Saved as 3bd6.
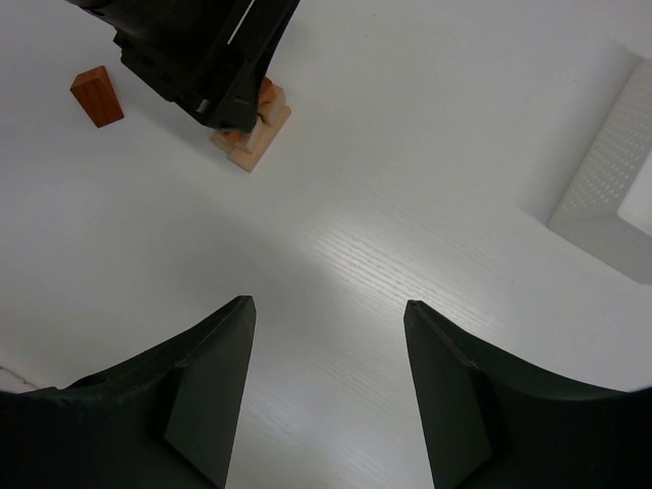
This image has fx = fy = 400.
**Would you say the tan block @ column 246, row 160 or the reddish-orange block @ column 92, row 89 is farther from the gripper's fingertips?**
the reddish-orange block

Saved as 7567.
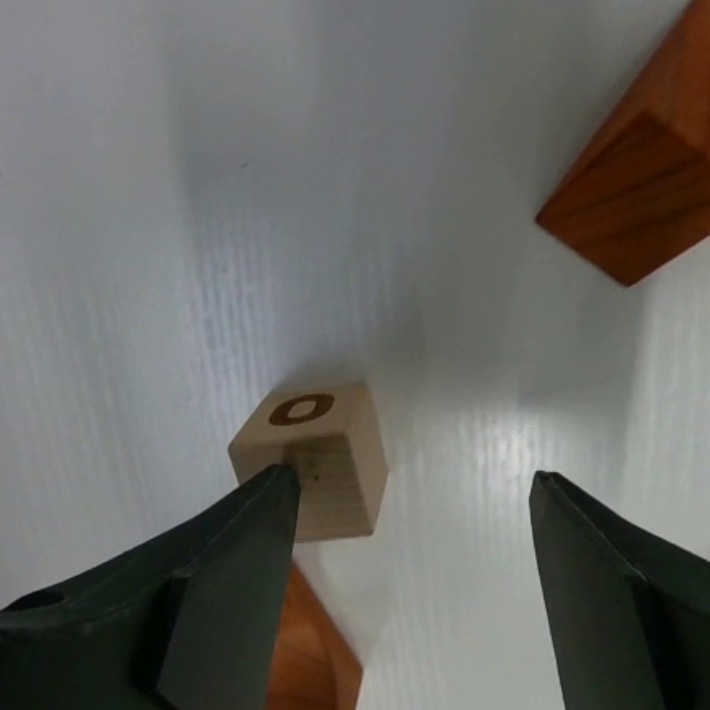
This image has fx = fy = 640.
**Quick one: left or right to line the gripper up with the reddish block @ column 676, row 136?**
right

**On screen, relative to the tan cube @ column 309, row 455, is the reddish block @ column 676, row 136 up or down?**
up

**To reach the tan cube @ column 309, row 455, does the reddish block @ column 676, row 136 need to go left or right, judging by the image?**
left

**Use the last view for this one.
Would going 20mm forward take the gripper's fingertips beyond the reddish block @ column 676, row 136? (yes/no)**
no

